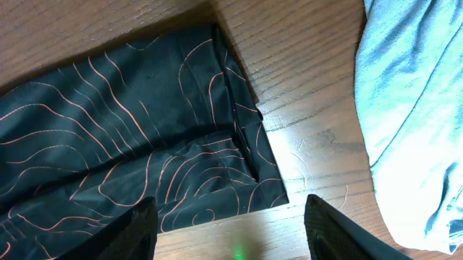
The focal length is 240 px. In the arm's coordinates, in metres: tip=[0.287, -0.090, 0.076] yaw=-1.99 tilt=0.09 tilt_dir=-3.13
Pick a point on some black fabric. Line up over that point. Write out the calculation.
Black fabric: pixel (131, 127)
Going straight down, the gripper lands at: (225, 121)
Error right in the image ≈ -0.071 m
Error up in the image ≈ -0.008 m
Image right, in the arm's axes = (cos(yaw), sin(yaw)) = (cos(-1.99), sin(-1.99)) = (-0.407, -0.913)
Image up, in the arm's axes = (-sin(yaw), cos(yaw)) = (0.913, -0.407)
Move = error right * image right + error up * image up = -0.071 * (-0.407, -0.913) + (-0.008) * (0.913, -0.407) = (0.022, 0.068) m
Target = tip + move = (0.287, -0.090) + (0.022, 0.068) = (0.309, -0.022) m
Length of the move = sqrt(0.022^2 + 0.068^2) = 0.071 m
Lined up before the move (within 0.02 m)? 0.071 >= 0.02, so no
